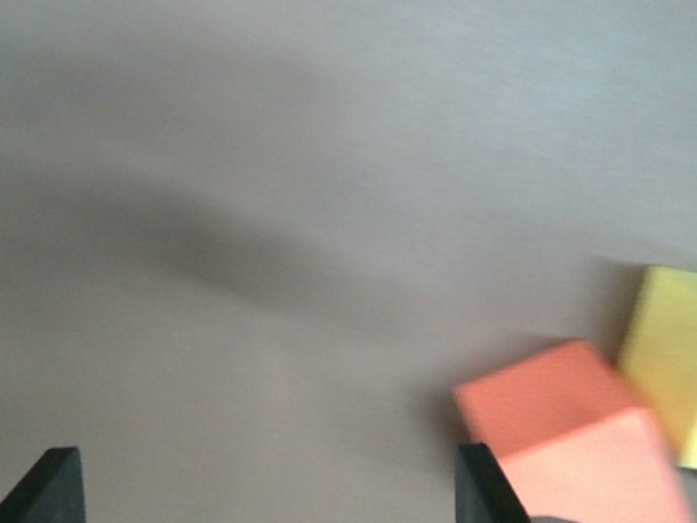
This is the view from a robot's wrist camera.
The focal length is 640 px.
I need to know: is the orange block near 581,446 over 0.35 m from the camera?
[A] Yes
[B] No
B
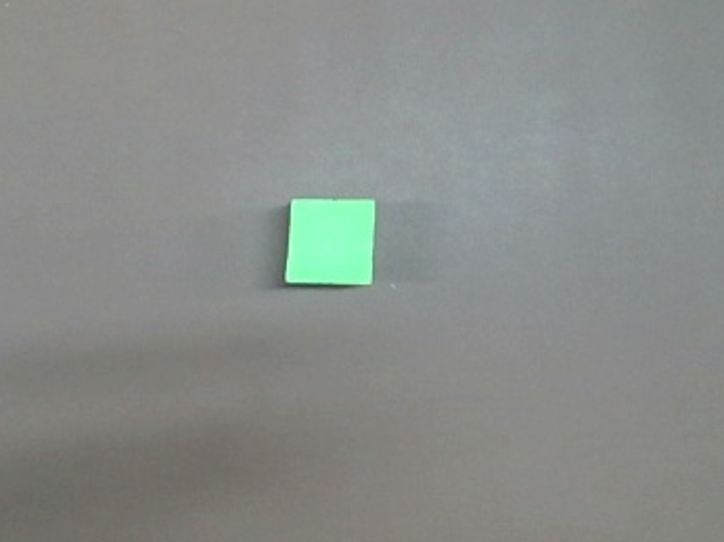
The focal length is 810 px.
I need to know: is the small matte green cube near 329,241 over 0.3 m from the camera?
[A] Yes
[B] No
A
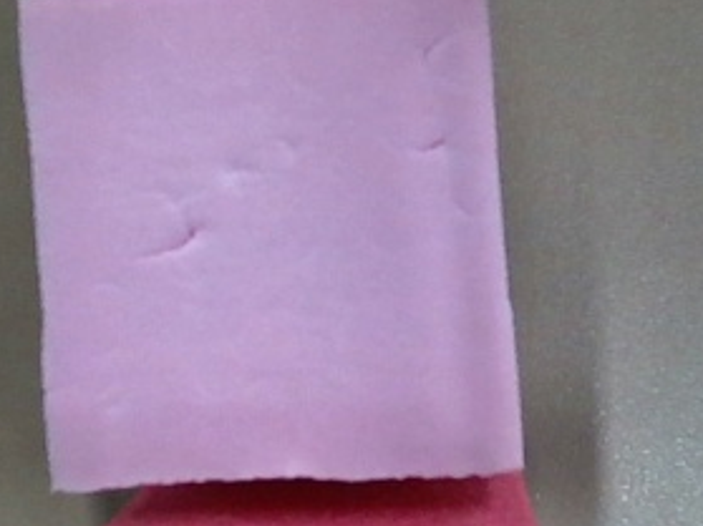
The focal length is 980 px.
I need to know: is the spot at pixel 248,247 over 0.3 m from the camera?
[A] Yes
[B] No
B
